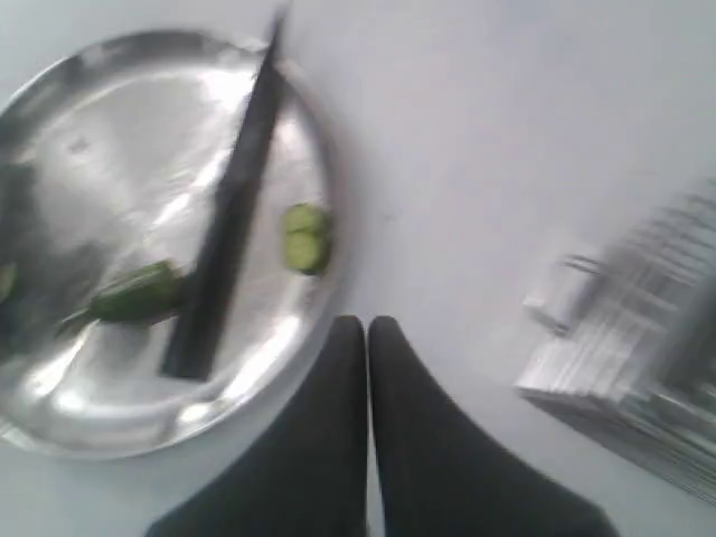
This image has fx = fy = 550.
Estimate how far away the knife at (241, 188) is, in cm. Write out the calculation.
True size ≈ 20.9 cm
Endpoints: (182, 378), (278, 74)
Size in the image = √((278 − 182)² + (378 − 74)²) = 319 px
Depth = focal length × true size ÷ size in the image = 550 × 20.9 ÷ 319 = 36.0 cm
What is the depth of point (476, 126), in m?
0.367
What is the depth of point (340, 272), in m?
0.346
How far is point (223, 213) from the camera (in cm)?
35.7
